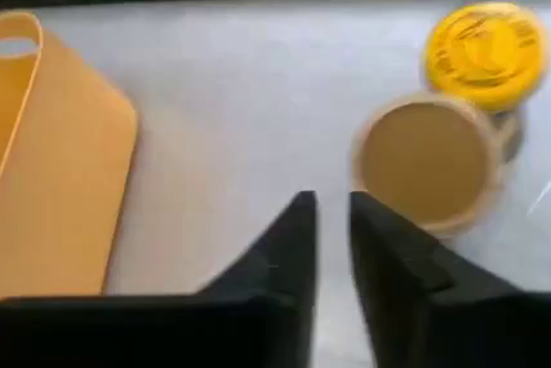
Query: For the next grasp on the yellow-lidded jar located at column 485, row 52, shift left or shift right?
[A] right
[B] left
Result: [A] right
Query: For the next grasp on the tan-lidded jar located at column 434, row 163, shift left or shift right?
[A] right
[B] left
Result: [A] right
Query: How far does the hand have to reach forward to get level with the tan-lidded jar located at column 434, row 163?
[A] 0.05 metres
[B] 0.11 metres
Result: [A] 0.05 metres
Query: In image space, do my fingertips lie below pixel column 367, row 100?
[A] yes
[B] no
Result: [A] yes
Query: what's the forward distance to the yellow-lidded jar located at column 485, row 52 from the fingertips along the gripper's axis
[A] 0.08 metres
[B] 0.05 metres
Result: [A] 0.08 metres
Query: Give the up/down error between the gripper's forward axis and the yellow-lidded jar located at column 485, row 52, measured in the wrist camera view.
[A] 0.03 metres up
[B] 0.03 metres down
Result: [A] 0.03 metres up
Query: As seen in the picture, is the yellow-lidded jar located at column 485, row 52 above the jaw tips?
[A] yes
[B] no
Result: [A] yes
